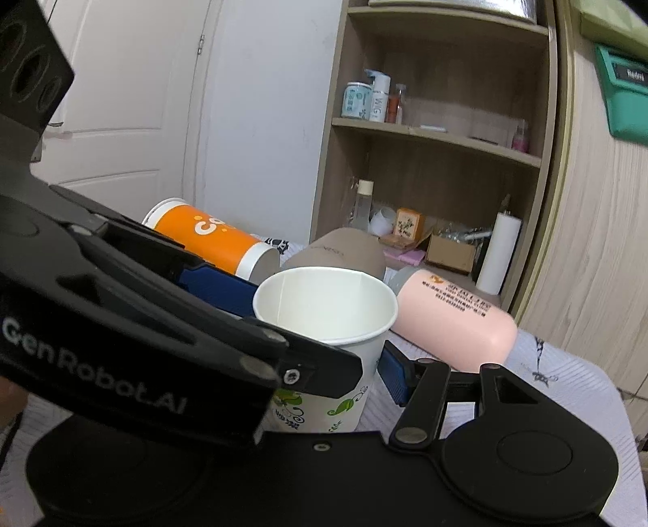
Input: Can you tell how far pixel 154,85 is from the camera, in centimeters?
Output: 94.4 cm
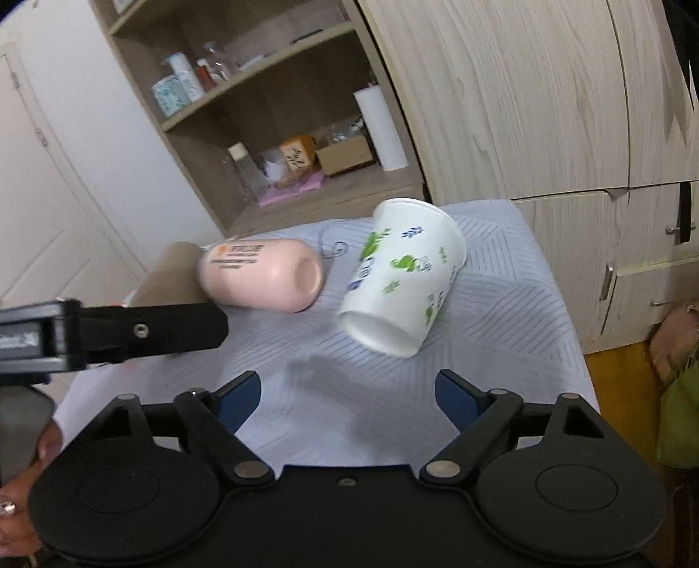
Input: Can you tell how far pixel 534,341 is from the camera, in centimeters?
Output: 16.8 cm
